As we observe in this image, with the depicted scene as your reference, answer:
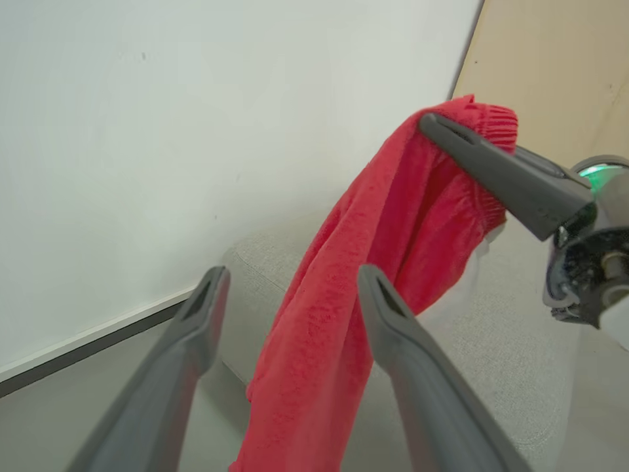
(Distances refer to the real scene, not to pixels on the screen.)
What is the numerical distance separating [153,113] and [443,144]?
0.561 m

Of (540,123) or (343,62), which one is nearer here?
(343,62)

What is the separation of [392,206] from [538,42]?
58.52 inches

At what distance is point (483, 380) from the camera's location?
383mm

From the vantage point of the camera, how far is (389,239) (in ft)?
0.606

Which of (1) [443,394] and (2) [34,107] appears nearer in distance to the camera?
(1) [443,394]

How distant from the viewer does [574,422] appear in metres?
0.750

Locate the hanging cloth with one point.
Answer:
(390,216)

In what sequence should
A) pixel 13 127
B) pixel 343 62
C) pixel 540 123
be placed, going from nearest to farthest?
pixel 13 127 → pixel 343 62 → pixel 540 123

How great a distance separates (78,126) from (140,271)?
0.320 metres

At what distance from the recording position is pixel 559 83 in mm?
1246

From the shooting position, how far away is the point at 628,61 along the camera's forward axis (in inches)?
43.87

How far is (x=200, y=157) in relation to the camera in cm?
68.0

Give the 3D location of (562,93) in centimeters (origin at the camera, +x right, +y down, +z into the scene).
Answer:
(92.3, -53.1, 125.2)

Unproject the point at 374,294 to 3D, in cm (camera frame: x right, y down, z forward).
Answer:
(1.7, 1.7, 9.3)

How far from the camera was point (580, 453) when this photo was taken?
686 millimetres

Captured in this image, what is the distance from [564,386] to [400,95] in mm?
1079

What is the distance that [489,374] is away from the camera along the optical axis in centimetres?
38.9
